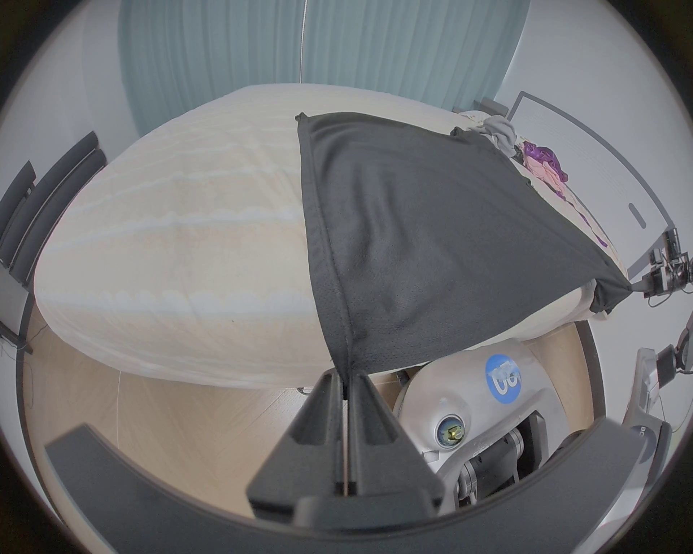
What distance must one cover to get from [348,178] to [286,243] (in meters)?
0.100

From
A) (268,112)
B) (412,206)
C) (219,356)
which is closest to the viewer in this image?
(219,356)

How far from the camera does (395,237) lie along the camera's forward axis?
0.491 feet

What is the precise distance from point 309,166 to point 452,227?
0.537 ft

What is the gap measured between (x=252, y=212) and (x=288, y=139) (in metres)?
0.171

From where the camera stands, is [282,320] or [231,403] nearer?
[282,320]

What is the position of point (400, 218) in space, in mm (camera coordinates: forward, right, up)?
(161, 49, 54)

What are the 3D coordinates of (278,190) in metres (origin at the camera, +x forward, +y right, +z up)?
(0.163, -0.064, 0.082)

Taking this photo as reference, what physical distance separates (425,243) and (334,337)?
0.108 meters

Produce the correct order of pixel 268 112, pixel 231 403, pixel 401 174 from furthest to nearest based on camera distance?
pixel 231 403, pixel 268 112, pixel 401 174

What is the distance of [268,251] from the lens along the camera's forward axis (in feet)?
0.423

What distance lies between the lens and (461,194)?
20.2cm

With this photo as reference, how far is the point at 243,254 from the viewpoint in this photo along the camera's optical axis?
0.411 feet

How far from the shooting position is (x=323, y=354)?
0.138 metres

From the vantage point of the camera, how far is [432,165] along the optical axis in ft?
0.738

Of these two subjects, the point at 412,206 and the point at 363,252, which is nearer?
the point at 363,252

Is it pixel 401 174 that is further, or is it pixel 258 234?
pixel 401 174

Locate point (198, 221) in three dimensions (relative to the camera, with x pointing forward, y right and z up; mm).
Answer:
(133, -128, 49)

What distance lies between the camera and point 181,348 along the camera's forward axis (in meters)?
0.118

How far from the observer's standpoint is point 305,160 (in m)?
0.192

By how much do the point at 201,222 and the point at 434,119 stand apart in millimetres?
796

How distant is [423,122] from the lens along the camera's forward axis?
0.440 m

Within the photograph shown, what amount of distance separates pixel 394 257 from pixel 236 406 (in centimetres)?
54.8
